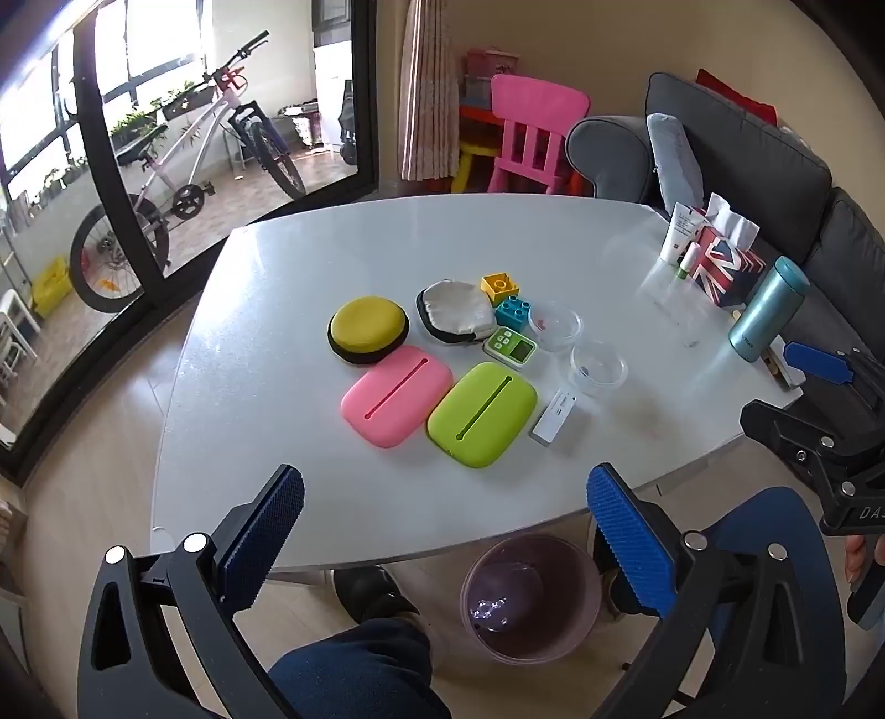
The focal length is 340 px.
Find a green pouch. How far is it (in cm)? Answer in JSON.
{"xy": [484, 413], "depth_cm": 27.8}
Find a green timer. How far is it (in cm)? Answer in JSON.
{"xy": [511, 348], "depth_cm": 33.3}
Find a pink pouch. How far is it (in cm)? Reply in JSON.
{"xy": [391, 400], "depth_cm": 28.2}
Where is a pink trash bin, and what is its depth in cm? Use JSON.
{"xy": [532, 588], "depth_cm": 55.1}
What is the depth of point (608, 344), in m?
0.355
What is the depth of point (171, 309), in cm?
102.5
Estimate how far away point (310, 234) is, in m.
0.464
